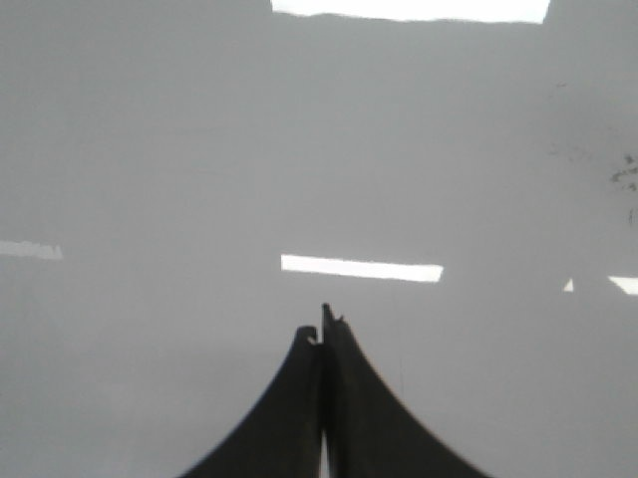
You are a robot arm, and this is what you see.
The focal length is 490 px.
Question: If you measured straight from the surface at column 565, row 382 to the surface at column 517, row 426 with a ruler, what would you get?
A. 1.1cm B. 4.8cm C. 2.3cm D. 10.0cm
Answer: B

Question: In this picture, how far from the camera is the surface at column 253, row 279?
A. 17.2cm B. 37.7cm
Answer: B

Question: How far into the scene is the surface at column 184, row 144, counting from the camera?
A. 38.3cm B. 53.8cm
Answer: A

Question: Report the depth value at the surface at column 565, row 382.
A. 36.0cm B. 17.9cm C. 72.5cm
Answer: A

